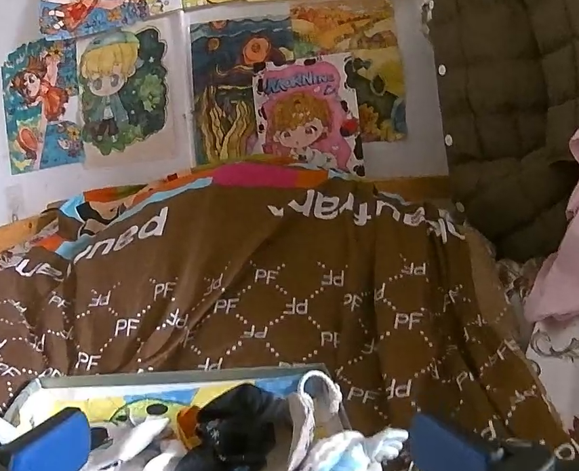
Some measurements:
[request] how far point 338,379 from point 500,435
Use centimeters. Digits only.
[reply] 23.1
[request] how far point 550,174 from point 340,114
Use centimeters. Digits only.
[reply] 61.2
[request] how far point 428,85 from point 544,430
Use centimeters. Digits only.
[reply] 101.5
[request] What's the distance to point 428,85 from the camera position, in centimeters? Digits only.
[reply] 120.6
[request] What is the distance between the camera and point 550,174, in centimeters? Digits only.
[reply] 71.7
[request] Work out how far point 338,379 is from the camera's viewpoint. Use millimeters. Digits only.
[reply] 574
